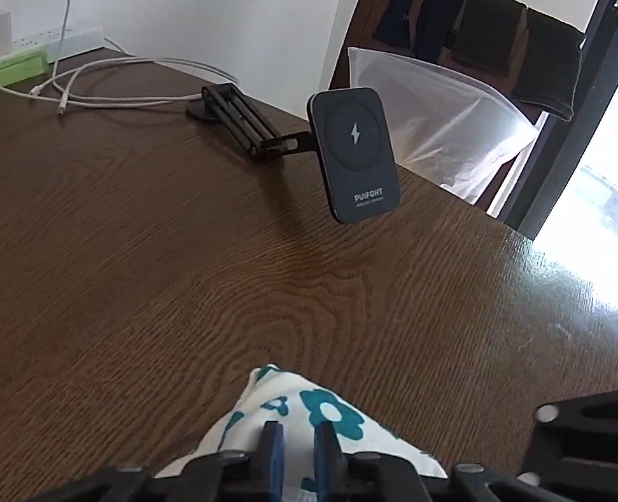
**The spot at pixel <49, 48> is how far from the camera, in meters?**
0.498 meters

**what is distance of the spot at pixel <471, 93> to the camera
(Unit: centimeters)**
62.8 centimeters

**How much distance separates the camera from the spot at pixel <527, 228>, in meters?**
1.192 meters

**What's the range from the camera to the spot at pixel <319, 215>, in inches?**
13.9 inches

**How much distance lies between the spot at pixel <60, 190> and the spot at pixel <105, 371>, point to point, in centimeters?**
17.2 centimeters

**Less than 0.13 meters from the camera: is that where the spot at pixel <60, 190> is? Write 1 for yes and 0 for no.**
0

